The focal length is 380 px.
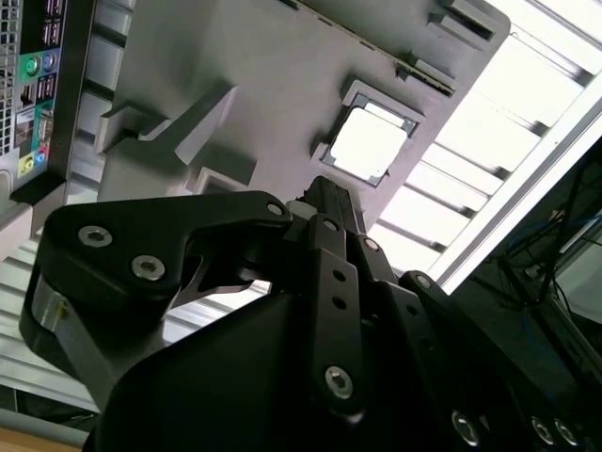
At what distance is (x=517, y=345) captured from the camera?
5.114ft

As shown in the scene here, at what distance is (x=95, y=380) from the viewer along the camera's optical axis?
66 millimetres

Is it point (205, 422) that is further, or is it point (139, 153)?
point (139, 153)

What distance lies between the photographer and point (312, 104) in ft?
0.854

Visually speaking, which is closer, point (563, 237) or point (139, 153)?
point (139, 153)

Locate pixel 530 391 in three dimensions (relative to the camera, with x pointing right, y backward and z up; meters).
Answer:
(0.054, -0.087, -0.039)

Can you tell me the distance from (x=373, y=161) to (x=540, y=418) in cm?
20.4

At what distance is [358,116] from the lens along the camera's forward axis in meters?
0.249

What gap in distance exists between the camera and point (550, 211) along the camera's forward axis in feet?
3.933

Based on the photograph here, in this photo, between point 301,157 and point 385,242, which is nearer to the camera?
point 301,157

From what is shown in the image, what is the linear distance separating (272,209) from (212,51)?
0.172m

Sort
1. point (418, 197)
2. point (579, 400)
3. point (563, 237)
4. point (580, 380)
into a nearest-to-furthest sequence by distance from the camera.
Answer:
1. point (418, 197)
2. point (580, 380)
3. point (563, 237)
4. point (579, 400)

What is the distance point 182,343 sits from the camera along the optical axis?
0.215ft

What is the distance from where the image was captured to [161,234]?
0.083 m

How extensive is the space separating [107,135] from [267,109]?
10.7 centimetres

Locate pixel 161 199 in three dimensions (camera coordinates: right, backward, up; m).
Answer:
(-0.035, -0.095, 0.006)

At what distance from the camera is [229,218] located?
0.330 ft

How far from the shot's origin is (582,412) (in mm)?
1822

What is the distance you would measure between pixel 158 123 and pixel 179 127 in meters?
0.101

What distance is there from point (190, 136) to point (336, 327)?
132mm

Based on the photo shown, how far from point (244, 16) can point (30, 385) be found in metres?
0.493

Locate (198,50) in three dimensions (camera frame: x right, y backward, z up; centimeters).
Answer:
(-6.6, -24.5, 11.4)

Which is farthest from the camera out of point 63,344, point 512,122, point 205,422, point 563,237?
point 563,237
